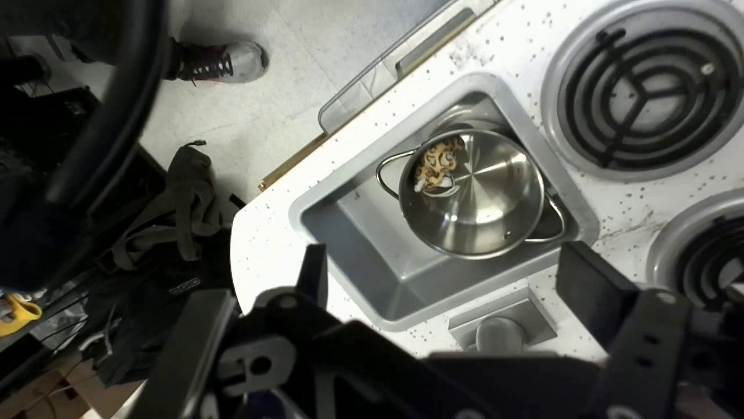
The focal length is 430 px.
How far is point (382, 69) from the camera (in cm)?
49.3
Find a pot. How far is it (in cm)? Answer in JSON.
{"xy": [494, 224], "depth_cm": 42.4}
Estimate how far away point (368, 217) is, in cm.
52.0
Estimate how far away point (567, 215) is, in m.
0.389
